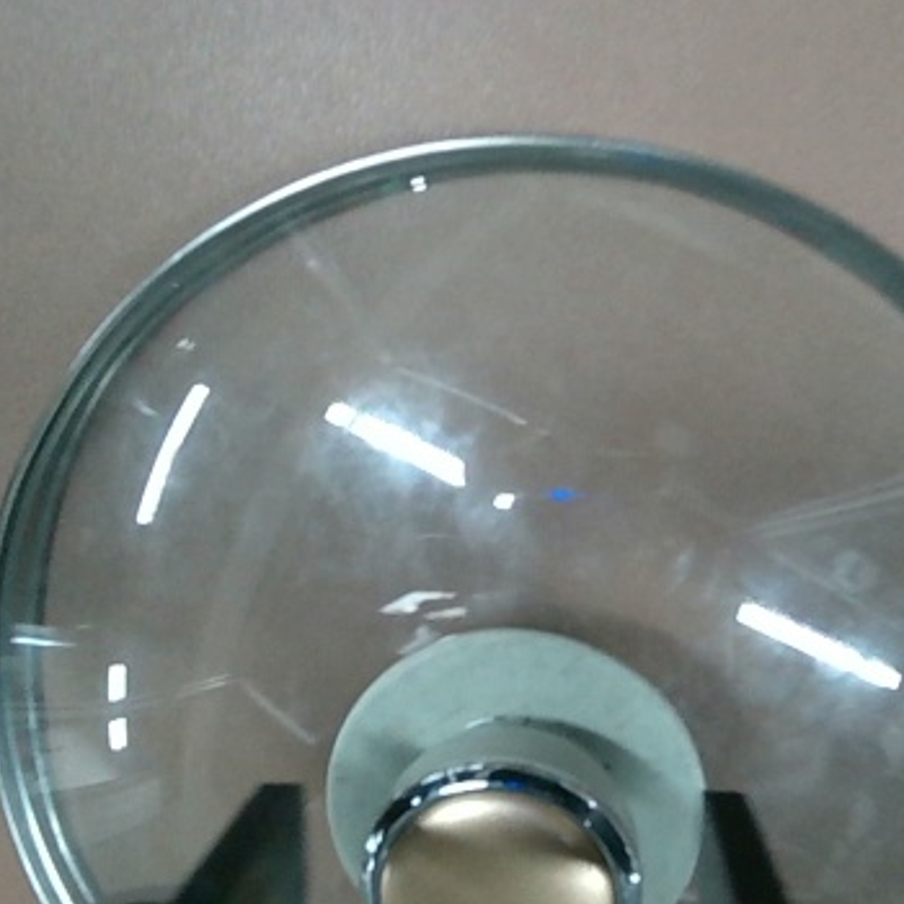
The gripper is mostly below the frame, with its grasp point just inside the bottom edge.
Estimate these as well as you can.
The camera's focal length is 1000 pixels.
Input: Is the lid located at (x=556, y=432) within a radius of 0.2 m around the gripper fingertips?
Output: yes
